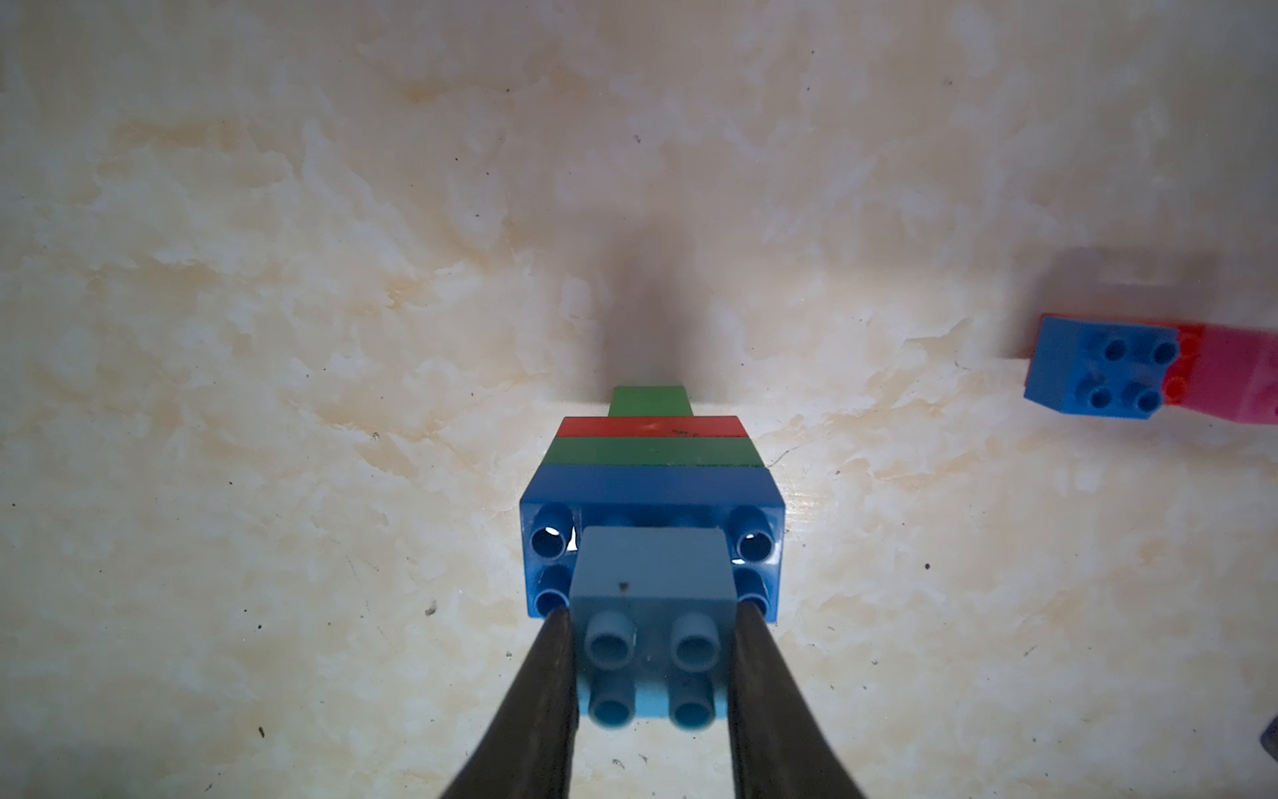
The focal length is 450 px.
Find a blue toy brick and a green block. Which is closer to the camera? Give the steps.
Blue toy brick: at (1098, 367), depth ≈ 16.1 cm
Green block: at (570, 451), depth ≈ 13.9 cm
Compare the depths: 13.9 < 16.1
Closer to the camera: green block
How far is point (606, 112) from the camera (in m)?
0.17
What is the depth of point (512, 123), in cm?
17.4
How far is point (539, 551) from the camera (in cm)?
11.2
